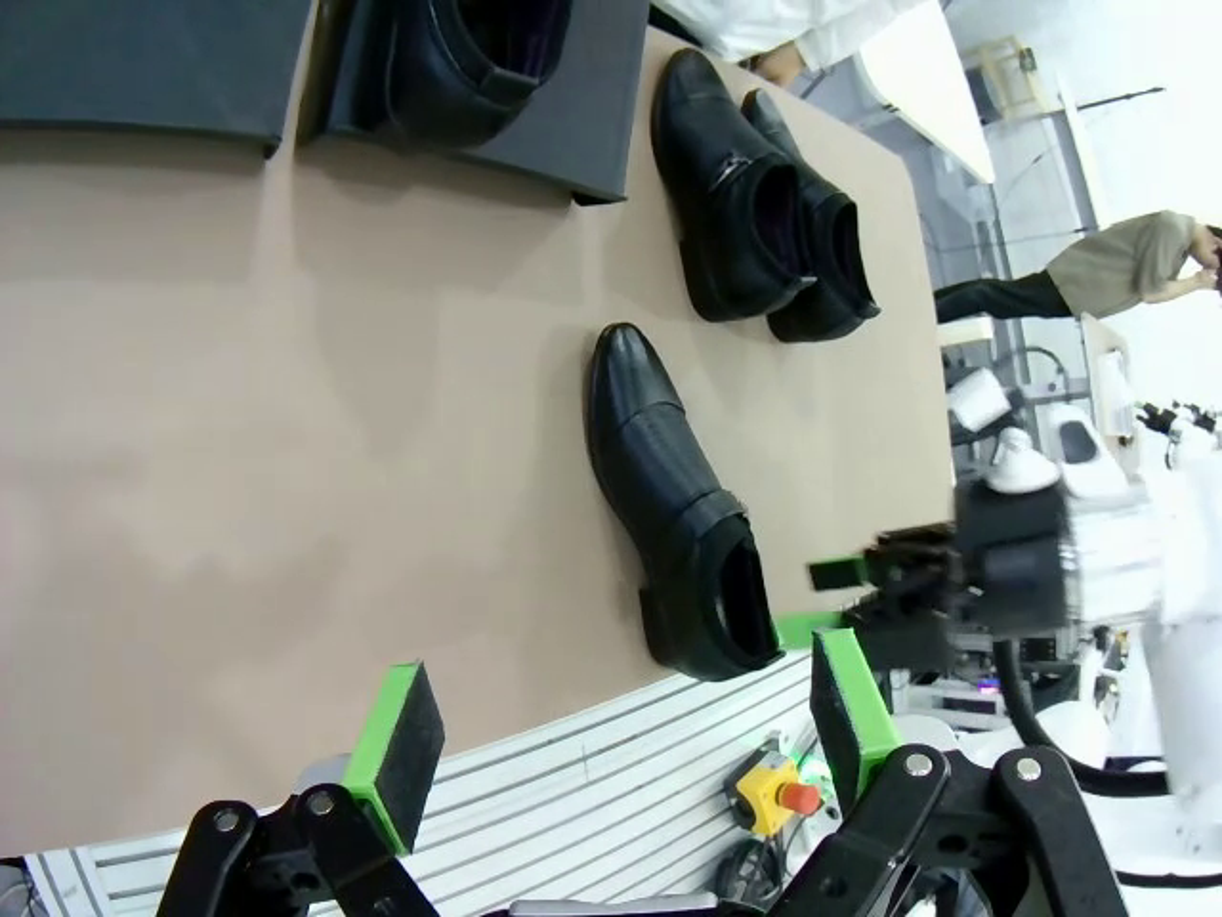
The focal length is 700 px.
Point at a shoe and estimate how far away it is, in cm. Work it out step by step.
Pixel: (711, 631)
Endpoints: (618, 325), (727, 677)
Size in pixels = sqrt((727 - 618)**2 + (677 - 325)**2) = 368 px
True size ~ 26.4 cm
Distance from the camera = focal length * true size / size in pixels = 700 * 26.4 / 368 = 50.2 cm
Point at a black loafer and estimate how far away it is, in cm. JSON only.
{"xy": [468, 62], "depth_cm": 27.3}
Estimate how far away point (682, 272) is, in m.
0.585
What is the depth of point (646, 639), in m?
0.534
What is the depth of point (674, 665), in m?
0.513
